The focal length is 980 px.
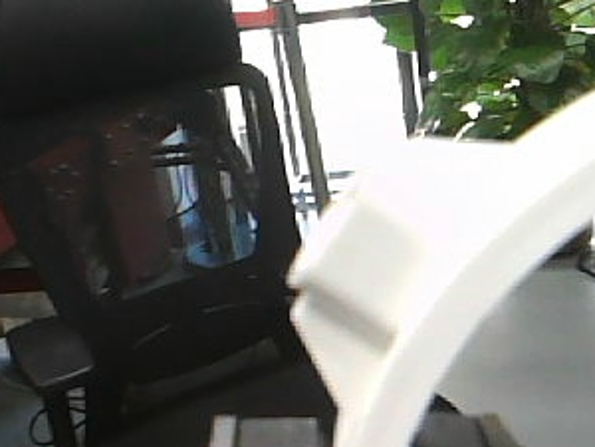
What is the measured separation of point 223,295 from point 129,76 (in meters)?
0.394

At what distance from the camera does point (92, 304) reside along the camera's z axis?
1592mm

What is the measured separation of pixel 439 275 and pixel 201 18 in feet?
5.122

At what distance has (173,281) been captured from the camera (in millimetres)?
1654

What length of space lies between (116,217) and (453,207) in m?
1.555

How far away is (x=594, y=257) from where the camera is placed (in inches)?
104.85

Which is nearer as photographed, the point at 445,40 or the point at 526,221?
the point at 526,221

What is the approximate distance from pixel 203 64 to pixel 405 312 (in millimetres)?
1586

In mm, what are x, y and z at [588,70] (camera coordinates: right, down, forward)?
(723, -380, 2399)

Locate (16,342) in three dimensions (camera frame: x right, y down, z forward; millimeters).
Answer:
(-369, 158, 1320)

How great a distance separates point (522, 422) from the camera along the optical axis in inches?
80.42

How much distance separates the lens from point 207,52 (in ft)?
5.321

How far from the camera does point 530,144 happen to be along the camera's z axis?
0.289 feet

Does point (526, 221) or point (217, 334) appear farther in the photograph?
point (217, 334)

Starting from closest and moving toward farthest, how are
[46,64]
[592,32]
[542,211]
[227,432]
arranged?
[542,211] < [227,432] < [46,64] < [592,32]

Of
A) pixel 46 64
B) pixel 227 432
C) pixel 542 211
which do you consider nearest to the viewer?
pixel 542 211

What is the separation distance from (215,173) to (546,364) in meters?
0.999

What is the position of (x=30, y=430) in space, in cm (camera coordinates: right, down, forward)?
(-62.0, 48.3, 233.6)

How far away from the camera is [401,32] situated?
2.757 m

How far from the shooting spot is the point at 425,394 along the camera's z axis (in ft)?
0.267

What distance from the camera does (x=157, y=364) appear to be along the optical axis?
1612 millimetres

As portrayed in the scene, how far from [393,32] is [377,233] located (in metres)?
2.740
